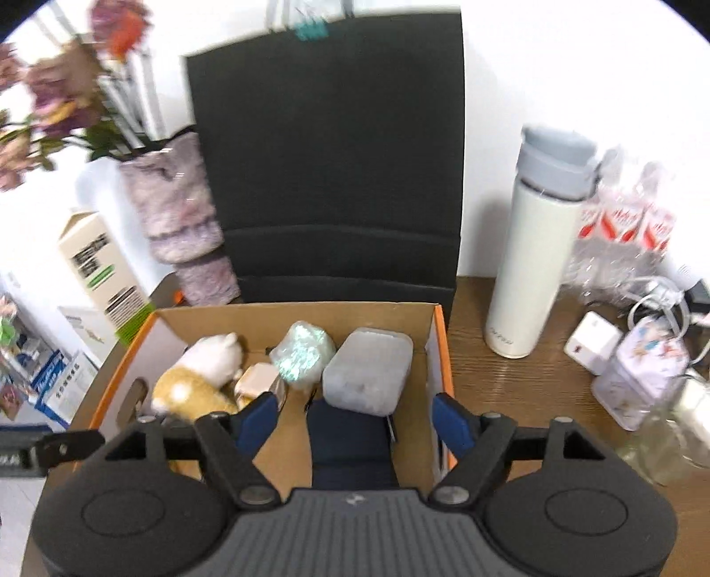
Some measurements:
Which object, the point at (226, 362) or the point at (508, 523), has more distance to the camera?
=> the point at (226, 362)
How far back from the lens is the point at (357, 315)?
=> 32.0 cm
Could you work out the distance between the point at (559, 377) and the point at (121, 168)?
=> 54.7 cm
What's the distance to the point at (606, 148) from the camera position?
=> 26.2 cm
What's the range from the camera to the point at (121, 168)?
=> 27.9 cm
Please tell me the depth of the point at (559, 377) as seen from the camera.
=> 30.8 cm
